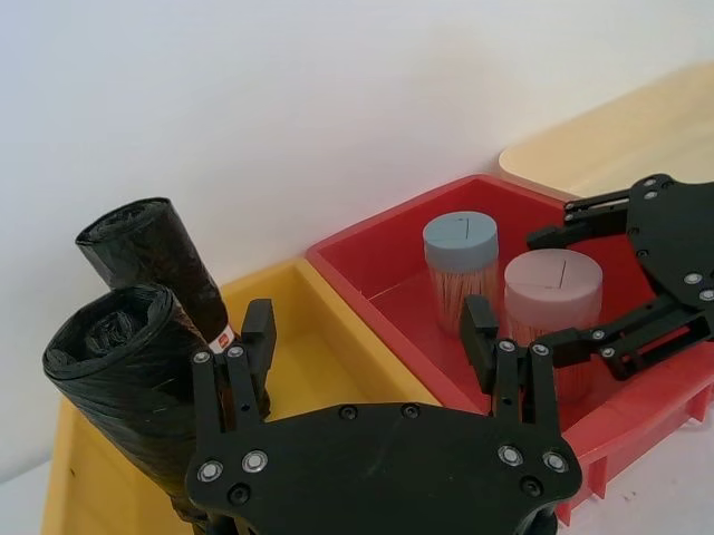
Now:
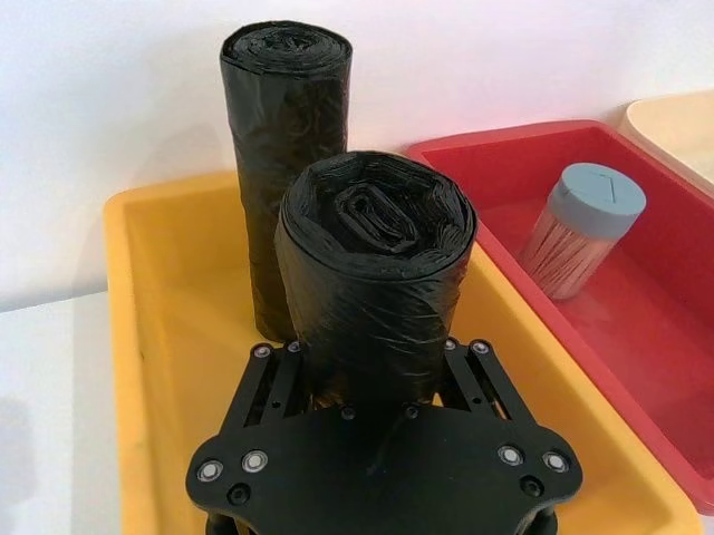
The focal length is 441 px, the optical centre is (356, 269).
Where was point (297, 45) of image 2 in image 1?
[132, 215]
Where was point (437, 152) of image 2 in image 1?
[331, 246]
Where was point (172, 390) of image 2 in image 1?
[129, 507]
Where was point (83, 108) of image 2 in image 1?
[32, 301]
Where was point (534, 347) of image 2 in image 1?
[388, 381]
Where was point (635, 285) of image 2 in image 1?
hidden
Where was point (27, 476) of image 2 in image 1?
out of view
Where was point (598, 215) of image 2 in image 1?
[455, 254]
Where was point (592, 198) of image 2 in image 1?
[448, 242]
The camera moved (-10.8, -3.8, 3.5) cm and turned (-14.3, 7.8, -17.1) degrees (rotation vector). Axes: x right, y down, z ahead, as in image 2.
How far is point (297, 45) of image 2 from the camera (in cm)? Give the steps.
Match in image 1: (132, 215)
Lens distortion: small
With the camera's turn undone = (132, 215) rotated by (14.3, -7.8, 17.1) degrees = (75, 1)
Parallax in x = 75 − 297 = -222 px
Pixels from centre = 75 − 356 = -281 px
Depth = (focal length × move right − pixels from centre × move ahead) ÷ parallax = (441 × (-10.8) − (-281) × 3.5) ÷ (-222) = (-4762.8 − (-983.5)) ÷ (-222) = -3779.3 ÷ (-222) = 17.0 cm
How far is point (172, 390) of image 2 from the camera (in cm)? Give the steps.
Match in image 1: (129, 507)
Lens distortion: small
With the camera's turn undone = (129, 507) rotated by (14.3, -7.8, 17.1) degrees = (24, 312)
Parallax in x = 24 − 172 = -148 px
Pixels from centre = 24 − 356 = -332 px
Depth = (focal length × move right − pixels from centre × move ahead) ÷ parallax = (441 × (-10.8) − (-332) × 3.5) ÷ (-148) = (-4762.8 − (-1162)) ÷ (-148) = -3600.8 ÷ (-148) = 24.3 cm
